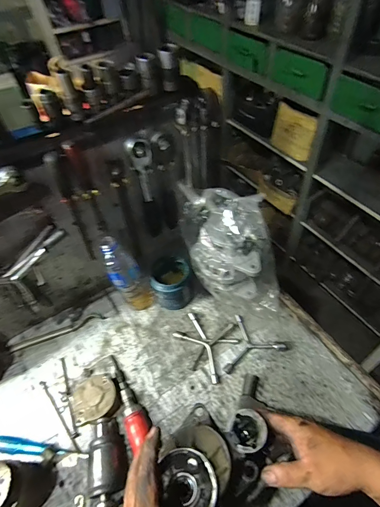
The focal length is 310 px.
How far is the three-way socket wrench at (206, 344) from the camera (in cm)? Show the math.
Edges: (188, 314), (240, 341)
True size across the line of sight ~ 12.8 cm
Size in pixels = sqrt((240 - 188)**2 + (341 - 314)**2) = 59 px
Distance from the camera = focal length * true size / size in pixels = 310 * 12.8 / 59 = 67.3 cm
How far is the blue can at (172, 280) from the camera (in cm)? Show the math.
Edges: (172, 257), (172, 310)
True size across the line of sight ~ 12.4 cm
Size in pixels = 310 - 257 = 53 px
Distance from the camera = focal length * true size / size in pixels = 310 * 12.4 / 53 = 72.5 cm
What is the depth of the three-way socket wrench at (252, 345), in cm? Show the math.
Edges: (222, 369), (289, 346)
True size across the line of sight ~ 15.0 cm
Size in pixels = sqrt((289 - 222)**2 + (369 - 346)**2) = 71 px
Distance from the camera = focal length * true size / size in pixels = 310 * 15.0 / 71 = 65.5 cm
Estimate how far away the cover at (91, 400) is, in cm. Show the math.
Edges: (71, 407), (116, 390)
True size across the line of sight ~ 9.3 cm
Size in pixels = sqrt((116 - 71)**2 + (407 - 390)**2) = 48 px
Distance from the camera = focal length * true size / size in pixels = 310 * 9.3 / 48 = 60.1 cm
